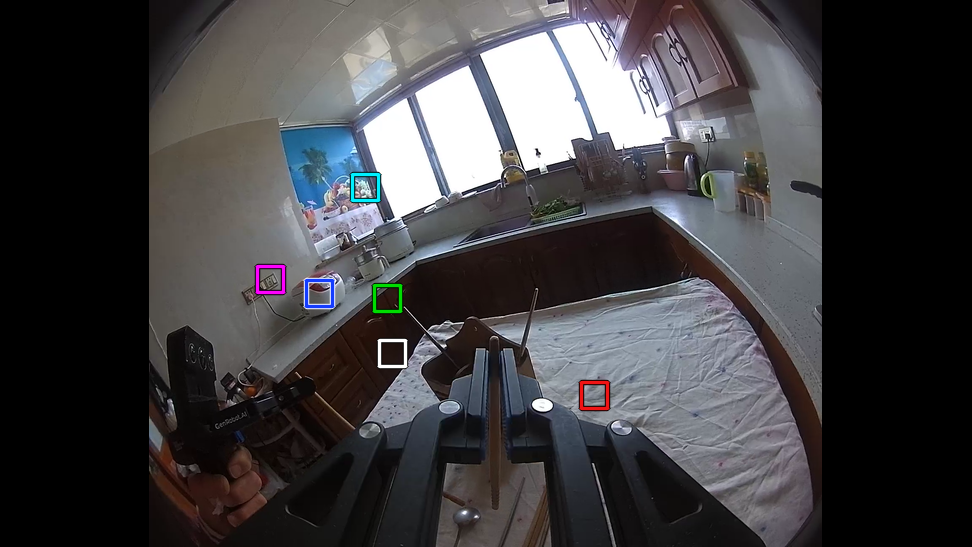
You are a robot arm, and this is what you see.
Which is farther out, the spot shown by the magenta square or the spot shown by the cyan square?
Probably the spot shown by the cyan square.
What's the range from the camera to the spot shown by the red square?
About 0.36 meters from the camera.
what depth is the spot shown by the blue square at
The depth is 1.14 meters.
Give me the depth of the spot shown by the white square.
Close to 1.33 meters.
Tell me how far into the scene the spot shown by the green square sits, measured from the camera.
Somewhere near 1.37 meters.
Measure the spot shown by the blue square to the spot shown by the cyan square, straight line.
My estimate is 1.45 meters.
